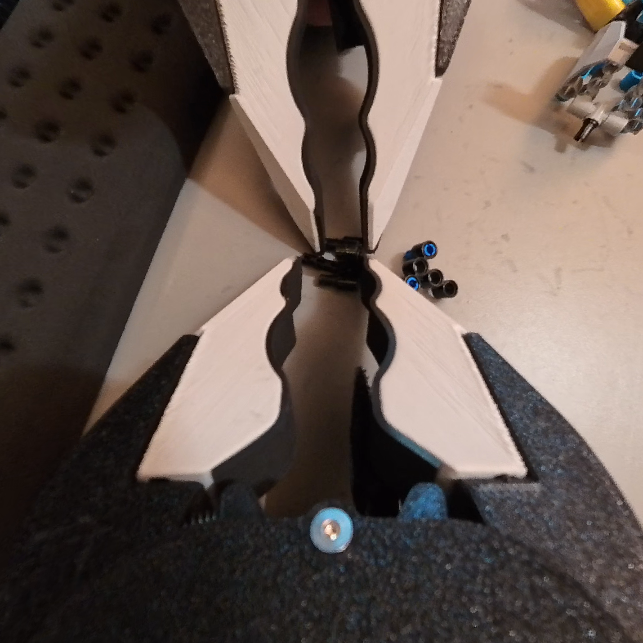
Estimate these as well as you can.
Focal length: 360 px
As seen in the photo, which lies farther from the camera: the surface at (191, 411) or the surface at (370, 231)? Answer: the surface at (370, 231)
Which has the lower depth value, the surface at (55, 187) or the surface at (487, 406)? Answer: the surface at (487, 406)
Camera distance of the surface at (501, 384), in centimetres? Answer: approx. 7.9 cm
What's the distance between the surface at (180, 365) and the surface at (583, 242), in centimetres? Answer: approx. 16.9 cm
So how far away from us is the surface at (583, 242) in this picture, in centimetres? Answer: approx. 15.3 cm
